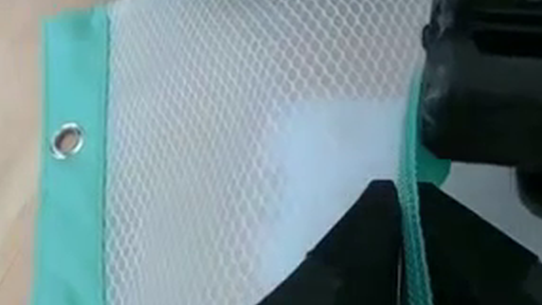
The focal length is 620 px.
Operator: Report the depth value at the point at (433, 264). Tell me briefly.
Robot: It's 77 millimeters away.
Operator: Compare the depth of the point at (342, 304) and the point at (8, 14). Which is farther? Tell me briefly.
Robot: The point at (8, 14), I'd say.
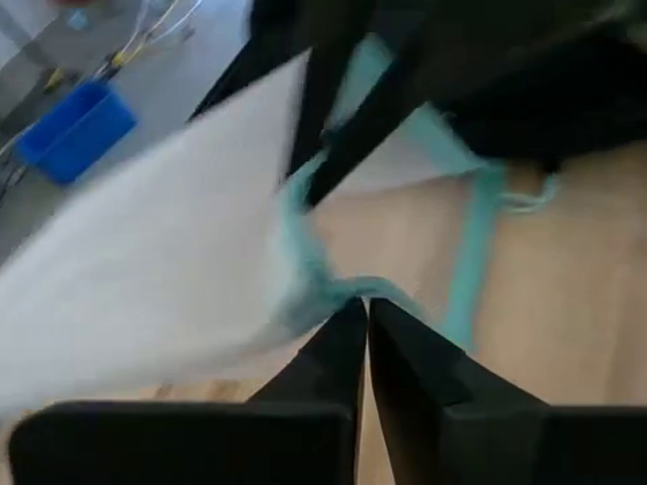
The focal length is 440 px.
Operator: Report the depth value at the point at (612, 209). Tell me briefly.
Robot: It's 295 millimeters away.
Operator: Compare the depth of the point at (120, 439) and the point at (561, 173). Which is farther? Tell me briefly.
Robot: The point at (561, 173), I'd say.
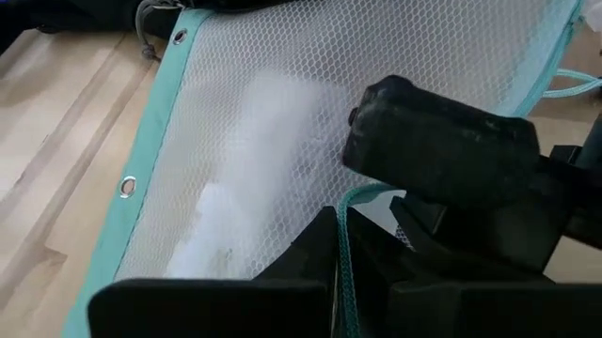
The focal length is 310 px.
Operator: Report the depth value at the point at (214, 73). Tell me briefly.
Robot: It's 180 millimeters away.
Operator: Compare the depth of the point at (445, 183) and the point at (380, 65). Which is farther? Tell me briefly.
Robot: The point at (380, 65), I'd say.
